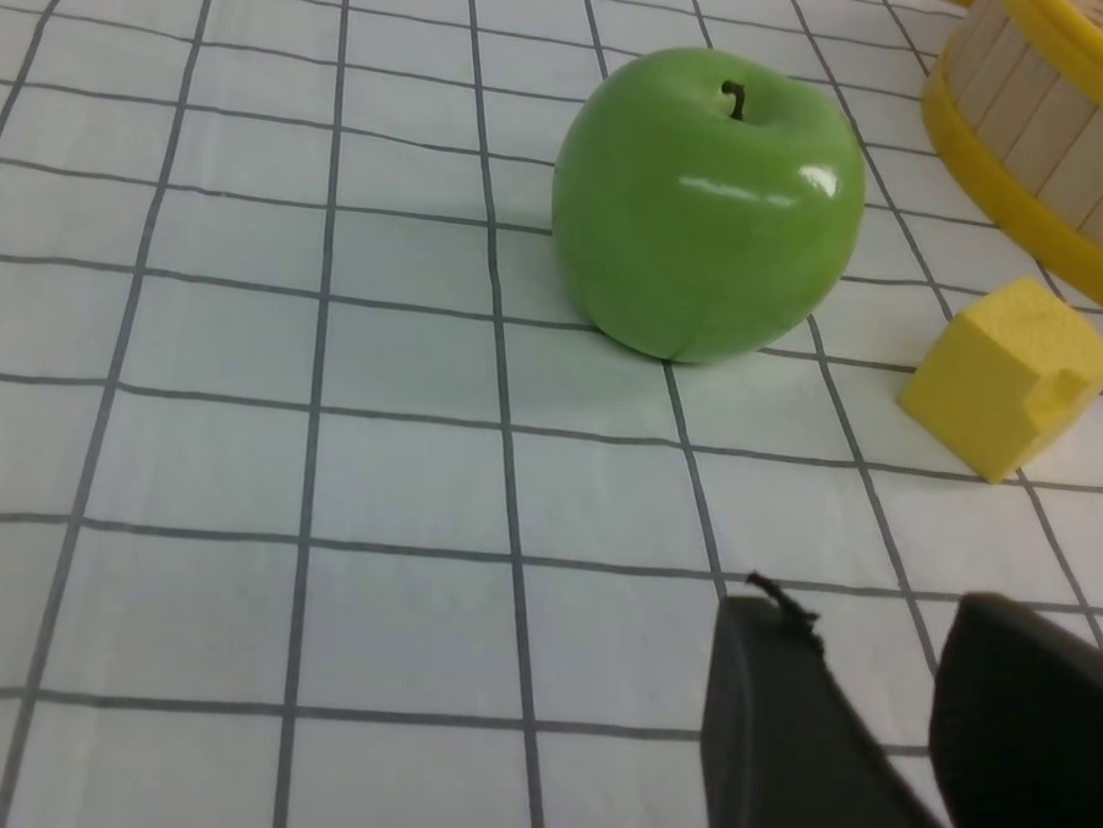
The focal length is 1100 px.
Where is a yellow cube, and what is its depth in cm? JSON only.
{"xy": [1018, 367], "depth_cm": 28.1}
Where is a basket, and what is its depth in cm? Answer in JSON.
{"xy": [1073, 138], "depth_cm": 35.8}
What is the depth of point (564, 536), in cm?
25.9
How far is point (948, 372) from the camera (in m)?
0.296
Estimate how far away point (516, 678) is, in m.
0.232
